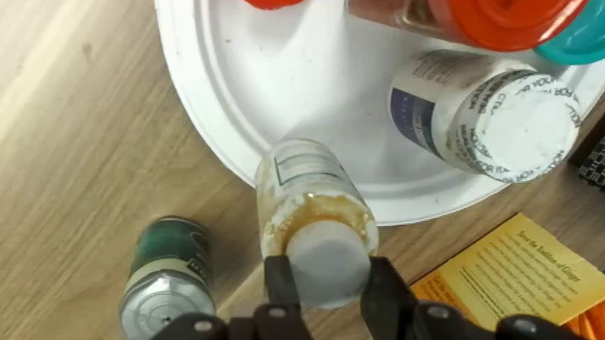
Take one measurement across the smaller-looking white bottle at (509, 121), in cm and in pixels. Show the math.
True size ≈ 8.3 cm
Edges: (392, 87), (573, 140)
Apparent size = √((573 − 392)² + (140 − 87)²) = 189 px
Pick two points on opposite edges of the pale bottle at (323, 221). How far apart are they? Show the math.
True size ≈ 4.1 cm
Edges: (258, 227), (374, 218)
Apparent size = √((374 − 258)² + (227 − 218)²) = 116 px
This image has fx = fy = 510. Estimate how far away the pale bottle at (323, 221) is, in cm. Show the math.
Distance from the camera = focal length × true size ÷ apparent size = 510 × 4.1 ÷ 116 = 18.0 cm
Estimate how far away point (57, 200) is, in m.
0.275
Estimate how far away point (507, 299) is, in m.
0.255
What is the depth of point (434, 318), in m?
0.124
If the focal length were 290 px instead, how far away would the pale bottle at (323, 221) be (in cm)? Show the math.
Distance from the camera = focal length × true size ÷ apparent size = 290 × 4.1 ÷ 116 = 10.2 cm
